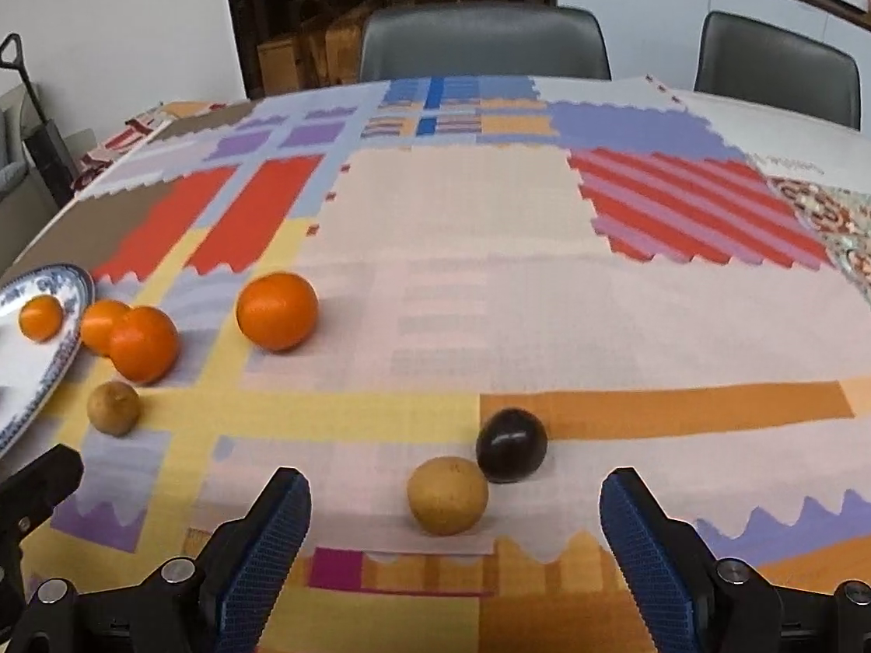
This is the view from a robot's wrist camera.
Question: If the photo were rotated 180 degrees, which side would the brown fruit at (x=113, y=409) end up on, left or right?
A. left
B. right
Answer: B

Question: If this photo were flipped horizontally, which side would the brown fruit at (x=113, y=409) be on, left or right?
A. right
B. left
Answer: A

